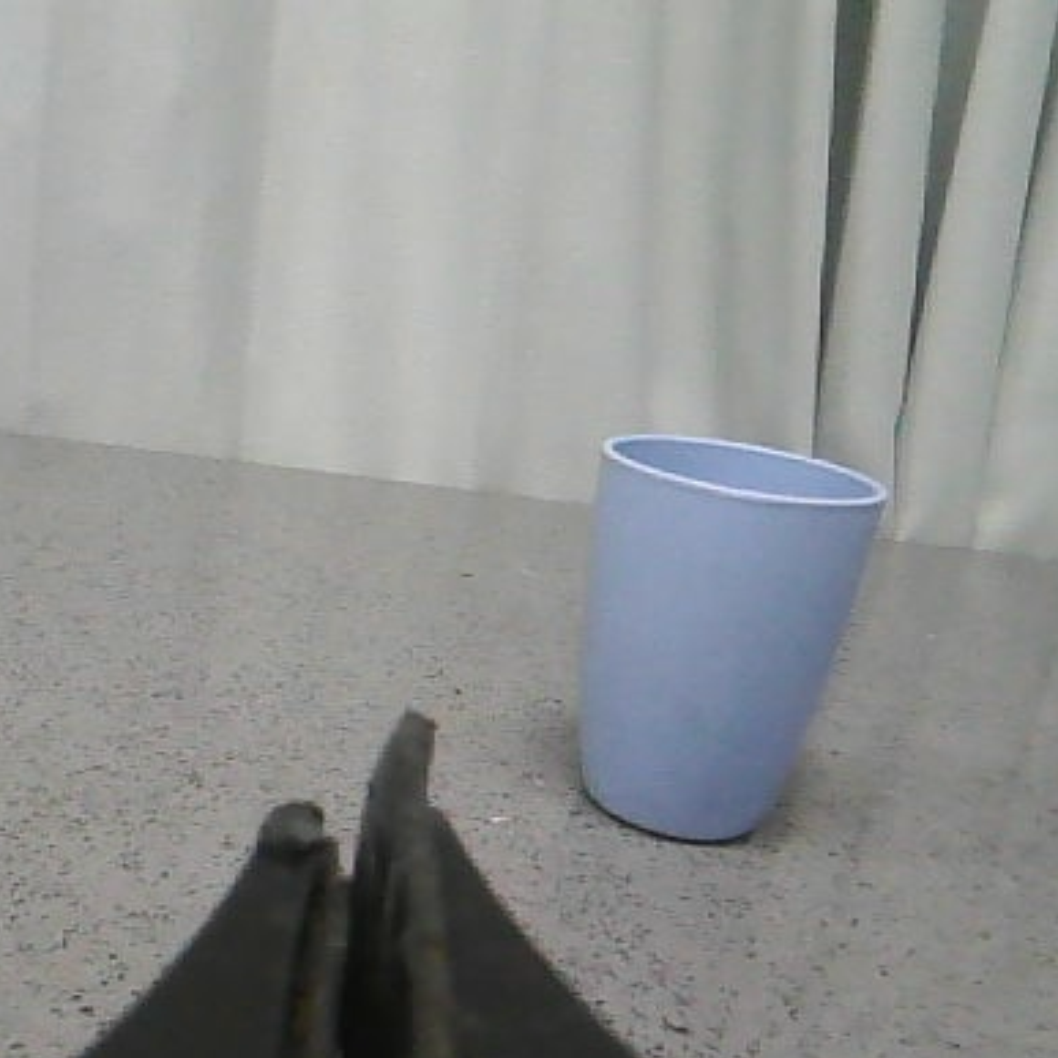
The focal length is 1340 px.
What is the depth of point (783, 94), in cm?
72.7
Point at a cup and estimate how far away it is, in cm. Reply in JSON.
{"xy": [731, 545], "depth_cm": 34.8}
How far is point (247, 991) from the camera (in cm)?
8.5
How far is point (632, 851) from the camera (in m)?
0.378
